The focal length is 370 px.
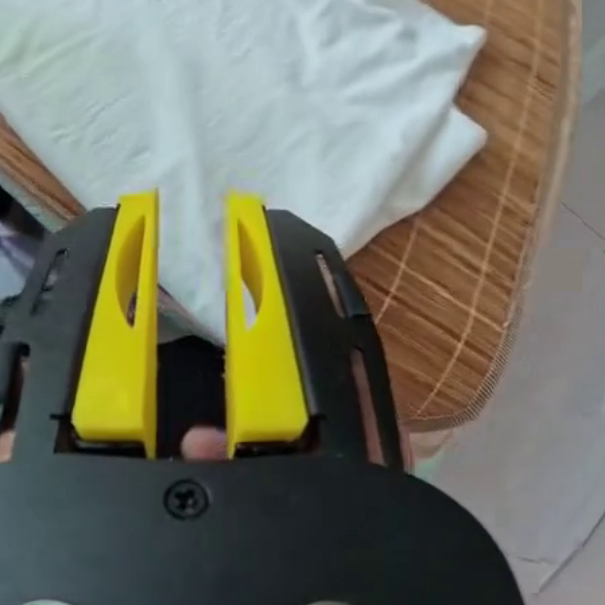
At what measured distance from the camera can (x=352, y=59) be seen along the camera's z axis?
0.914 feet

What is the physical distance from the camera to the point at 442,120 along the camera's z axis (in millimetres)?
274

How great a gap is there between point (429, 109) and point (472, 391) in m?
0.21

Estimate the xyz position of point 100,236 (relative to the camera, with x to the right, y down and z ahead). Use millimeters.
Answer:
(-51, -15, 84)

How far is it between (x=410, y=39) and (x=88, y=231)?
1.114 feet

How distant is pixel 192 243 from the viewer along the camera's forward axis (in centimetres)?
23.1

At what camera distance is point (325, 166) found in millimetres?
250

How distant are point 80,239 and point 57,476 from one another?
60 millimetres

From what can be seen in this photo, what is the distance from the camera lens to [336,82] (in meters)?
0.28

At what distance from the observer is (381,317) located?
26.5 cm

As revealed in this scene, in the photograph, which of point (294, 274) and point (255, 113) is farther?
point (255, 113)

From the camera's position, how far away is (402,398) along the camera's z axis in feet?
0.90

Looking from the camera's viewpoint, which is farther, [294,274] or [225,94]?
[225,94]

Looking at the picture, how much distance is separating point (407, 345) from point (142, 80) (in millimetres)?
285

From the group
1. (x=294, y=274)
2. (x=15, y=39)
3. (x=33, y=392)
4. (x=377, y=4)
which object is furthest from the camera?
(x=377, y=4)

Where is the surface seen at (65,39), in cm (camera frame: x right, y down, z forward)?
(-20.3, -23.0, 22.8)

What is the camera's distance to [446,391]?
0.28 meters

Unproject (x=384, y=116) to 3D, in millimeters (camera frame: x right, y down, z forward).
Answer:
(71, -140, 272)

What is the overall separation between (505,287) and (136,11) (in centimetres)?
41.2

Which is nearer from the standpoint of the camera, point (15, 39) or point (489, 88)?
point (15, 39)

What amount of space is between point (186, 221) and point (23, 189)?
0.15 metres

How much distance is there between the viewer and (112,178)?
0.722ft

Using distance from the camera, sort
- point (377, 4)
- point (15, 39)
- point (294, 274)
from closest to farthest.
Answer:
point (294, 274), point (15, 39), point (377, 4)
